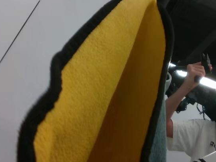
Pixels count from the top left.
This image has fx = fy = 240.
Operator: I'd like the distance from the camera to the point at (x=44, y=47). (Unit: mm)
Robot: 821
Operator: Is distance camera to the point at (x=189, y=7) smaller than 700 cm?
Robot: yes
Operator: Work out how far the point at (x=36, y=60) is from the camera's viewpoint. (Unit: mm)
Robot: 794
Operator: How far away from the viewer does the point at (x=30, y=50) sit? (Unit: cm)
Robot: 79.5
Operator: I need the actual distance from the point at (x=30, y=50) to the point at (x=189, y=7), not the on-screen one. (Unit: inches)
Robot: 111.7
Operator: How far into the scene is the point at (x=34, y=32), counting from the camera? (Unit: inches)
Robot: 32.3
